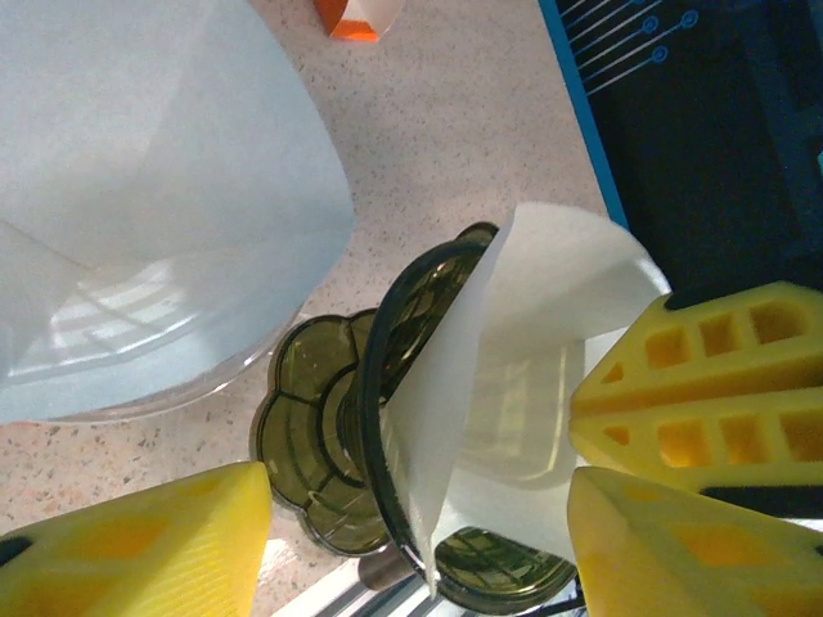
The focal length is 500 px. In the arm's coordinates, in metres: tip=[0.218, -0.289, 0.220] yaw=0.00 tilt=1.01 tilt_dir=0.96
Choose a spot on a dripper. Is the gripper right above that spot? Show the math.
Dripper: at (327, 450)
Spot straight below the gripper: (137, 469)
Offset right in the image ≈ 0.037 m
Offset up in the image ≈ 0.008 m
Image right, in the arm's axes = (cos(yaw), sin(yaw)) = (cos(0.00), sin(0.00)) = (1.000, 0.000)
Image up, in the arm's axes = (-sin(yaw), cos(yaw)) = (0.000, 1.000)
Move = offset right × image right + offset up × image up = 0.037 × (1.000, 0.000) + 0.008 × (0.000, 1.000) = (0.037, 0.008) m
Goal = tip + move = (0.218, -0.289) + (0.037, 0.008) = (0.255, -0.281) m
Distance to move = √(0.037² + 0.008²) = 0.038 m
Lined up (within 0.02 m)? 0.038 ≥ 0.02, so no
